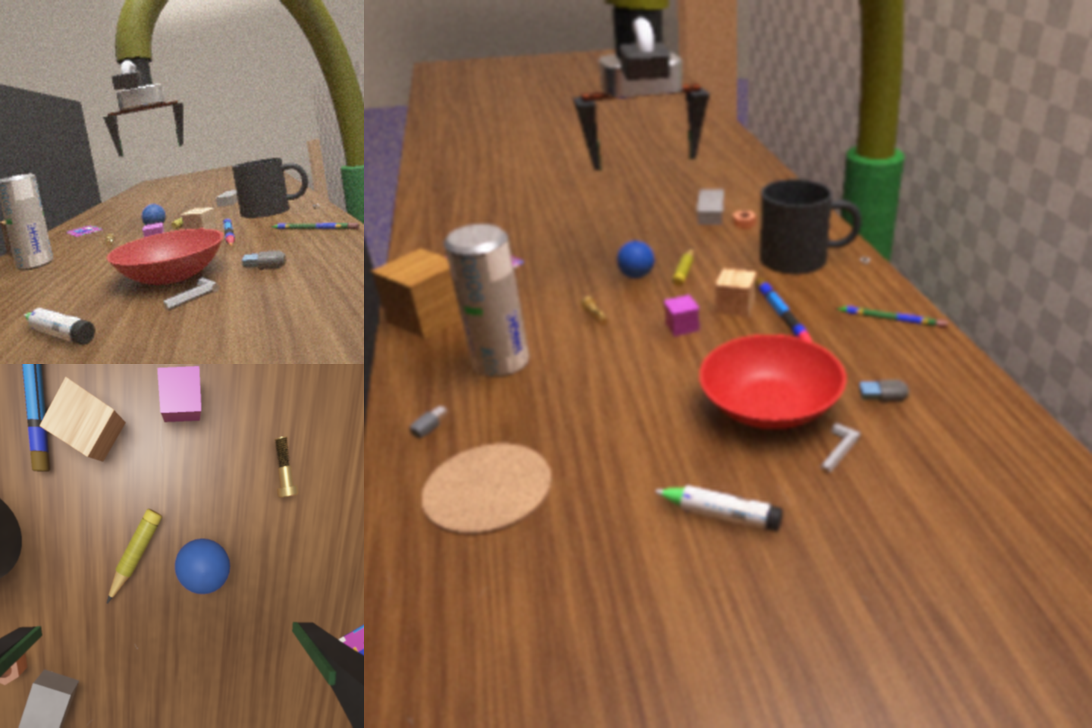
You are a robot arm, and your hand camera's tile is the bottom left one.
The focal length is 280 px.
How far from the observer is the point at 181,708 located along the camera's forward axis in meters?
0.268

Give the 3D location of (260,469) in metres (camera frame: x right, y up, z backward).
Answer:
(0.063, 0.061, -0.224)

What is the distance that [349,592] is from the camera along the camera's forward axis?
9.51 inches

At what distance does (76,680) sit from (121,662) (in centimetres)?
4.4

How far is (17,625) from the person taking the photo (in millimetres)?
256

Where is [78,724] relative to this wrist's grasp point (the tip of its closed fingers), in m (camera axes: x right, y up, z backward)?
(-0.092, -0.137, -0.165)

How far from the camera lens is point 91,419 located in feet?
0.617

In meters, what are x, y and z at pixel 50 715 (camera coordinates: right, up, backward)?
(-0.112, -0.145, -0.251)

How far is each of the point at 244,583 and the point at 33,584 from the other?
0.589 feet

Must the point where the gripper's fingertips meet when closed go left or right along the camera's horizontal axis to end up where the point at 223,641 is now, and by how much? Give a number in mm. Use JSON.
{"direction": "right", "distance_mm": 43}

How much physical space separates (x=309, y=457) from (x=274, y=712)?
0.235m

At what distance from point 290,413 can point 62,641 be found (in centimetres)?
27.0

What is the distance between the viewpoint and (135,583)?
246 millimetres

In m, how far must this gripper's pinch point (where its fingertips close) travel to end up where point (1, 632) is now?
0.217

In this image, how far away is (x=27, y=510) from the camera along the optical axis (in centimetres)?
23.7

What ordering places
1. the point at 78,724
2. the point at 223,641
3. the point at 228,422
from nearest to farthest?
the point at 228,422
the point at 223,641
the point at 78,724

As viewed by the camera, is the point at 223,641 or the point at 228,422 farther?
the point at 223,641

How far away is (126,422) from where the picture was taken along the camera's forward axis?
0.221 m

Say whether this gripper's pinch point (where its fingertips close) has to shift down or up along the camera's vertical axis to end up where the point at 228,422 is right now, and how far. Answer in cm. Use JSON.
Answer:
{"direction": "up", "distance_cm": 12.8}

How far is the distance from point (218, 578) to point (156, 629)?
0.087 meters

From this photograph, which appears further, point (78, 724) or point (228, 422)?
point (78, 724)

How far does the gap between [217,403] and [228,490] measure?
0.066 metres

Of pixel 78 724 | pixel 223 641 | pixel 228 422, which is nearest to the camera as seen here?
pixel 228 422

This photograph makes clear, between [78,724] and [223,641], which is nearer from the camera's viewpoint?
[223,641]

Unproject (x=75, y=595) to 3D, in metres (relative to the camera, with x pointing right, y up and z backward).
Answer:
(-0.091, -0.042, -0.249)

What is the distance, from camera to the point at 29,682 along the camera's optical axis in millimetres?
267

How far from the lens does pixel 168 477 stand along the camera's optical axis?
22.8cm
